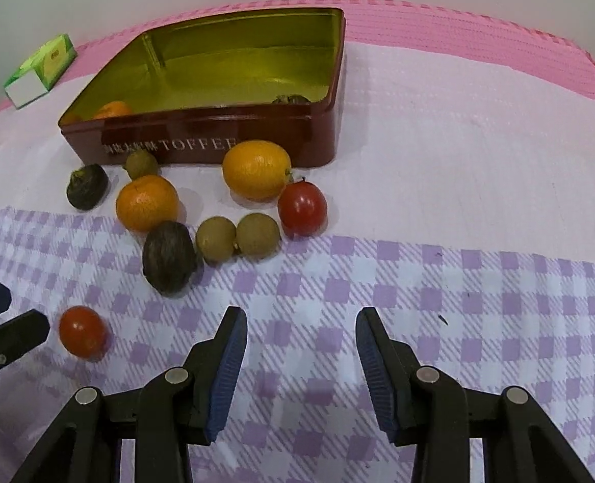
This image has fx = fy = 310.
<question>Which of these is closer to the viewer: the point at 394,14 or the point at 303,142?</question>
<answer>the point at 303,142</answer>
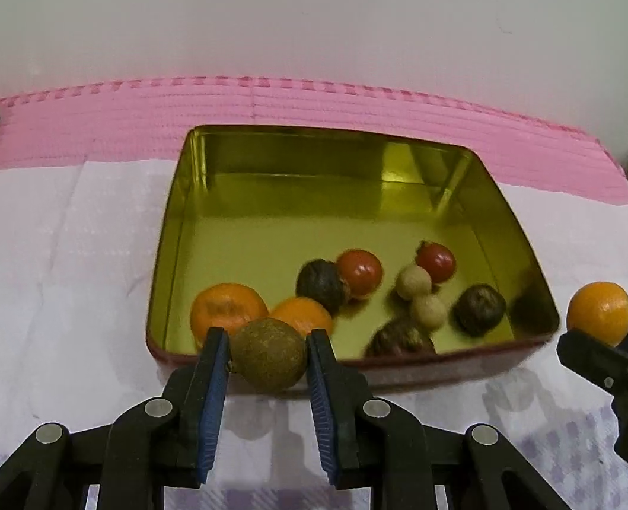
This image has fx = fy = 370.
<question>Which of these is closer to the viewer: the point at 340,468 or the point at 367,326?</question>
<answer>the point at 340,468</answer>
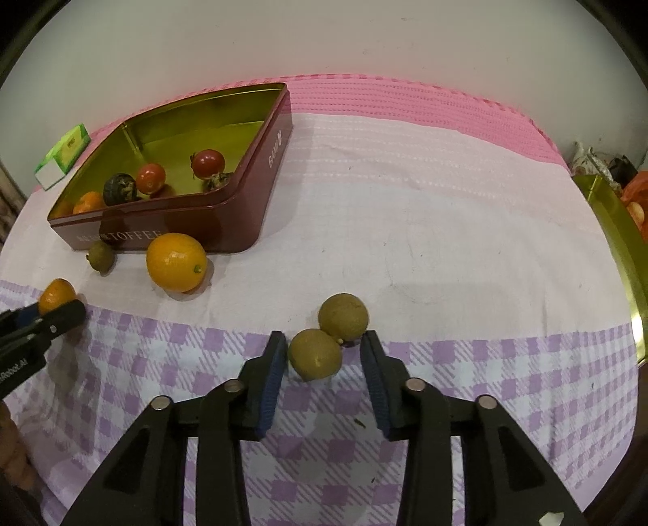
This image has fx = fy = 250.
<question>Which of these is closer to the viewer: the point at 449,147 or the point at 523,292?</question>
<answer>the point at 523,292</answer>
